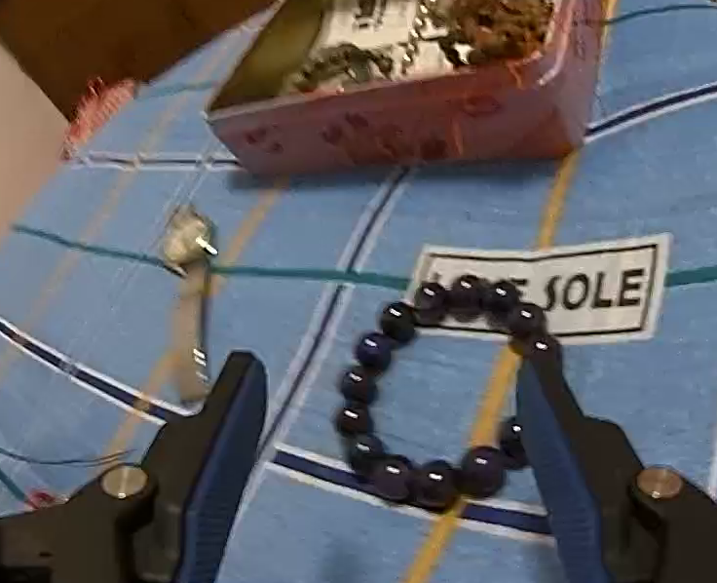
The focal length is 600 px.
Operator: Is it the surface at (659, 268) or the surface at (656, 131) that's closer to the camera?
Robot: surface at (659, 268)
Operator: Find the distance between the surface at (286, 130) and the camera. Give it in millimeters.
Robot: 282
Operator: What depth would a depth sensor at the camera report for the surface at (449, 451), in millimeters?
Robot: 180
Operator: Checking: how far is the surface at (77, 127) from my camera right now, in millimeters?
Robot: 1207
